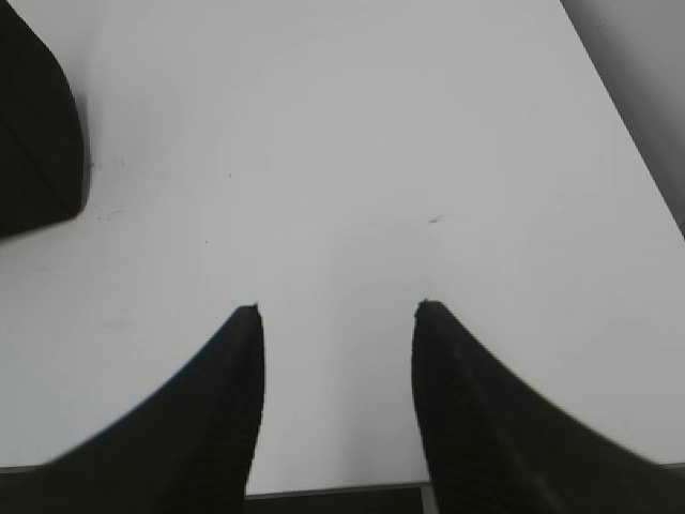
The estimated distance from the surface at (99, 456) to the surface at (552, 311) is 30.8 cm.
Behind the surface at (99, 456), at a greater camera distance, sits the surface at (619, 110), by 38.6 cm.
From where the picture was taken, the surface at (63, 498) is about 5.5 cm away.
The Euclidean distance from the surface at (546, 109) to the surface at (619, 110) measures 8.5 cm.
